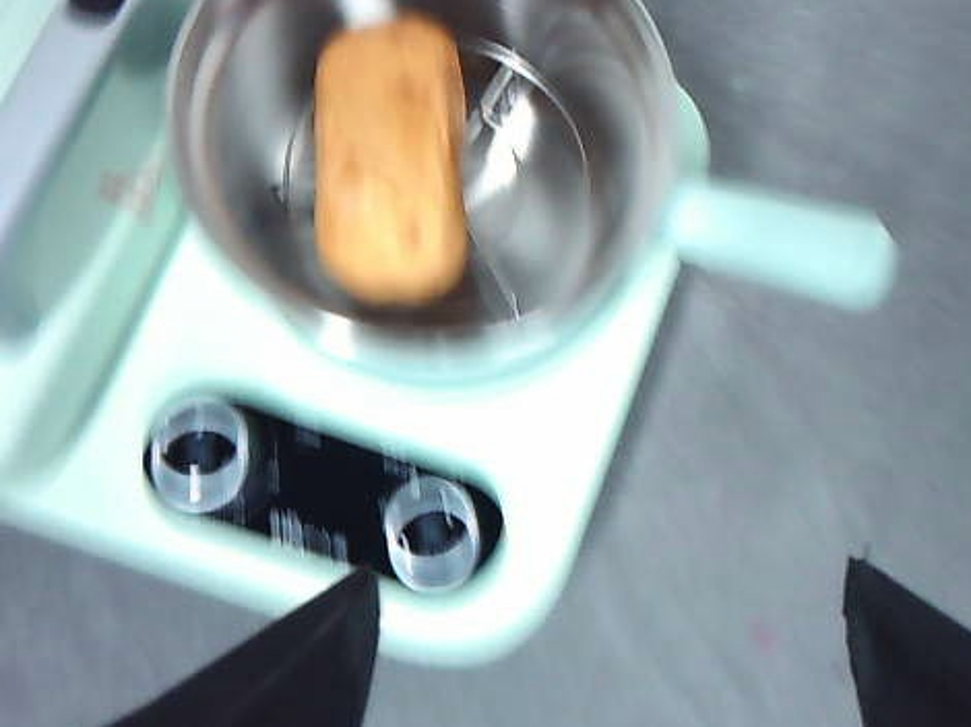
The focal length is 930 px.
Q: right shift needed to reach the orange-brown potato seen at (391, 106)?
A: No.
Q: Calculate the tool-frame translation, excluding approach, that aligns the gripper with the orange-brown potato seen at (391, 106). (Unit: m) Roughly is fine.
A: Move 0.07 metres left and 0.05 metres up.
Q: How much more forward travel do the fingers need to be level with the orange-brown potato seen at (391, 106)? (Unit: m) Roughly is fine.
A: Around 0.19 metres forward.
